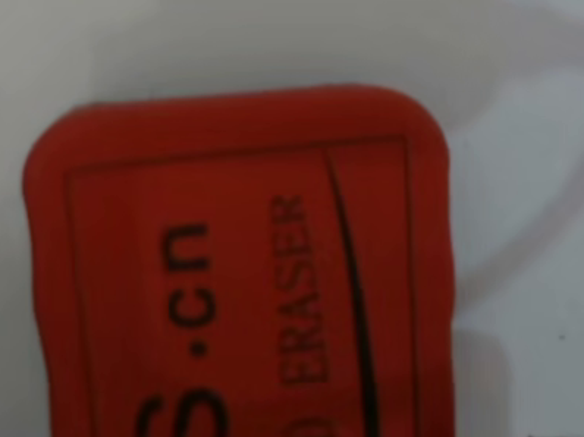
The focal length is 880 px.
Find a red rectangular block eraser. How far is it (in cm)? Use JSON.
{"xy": [242, 355], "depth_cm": 11.9}
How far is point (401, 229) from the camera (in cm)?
11.7
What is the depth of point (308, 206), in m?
0.12
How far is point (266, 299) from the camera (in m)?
0.12
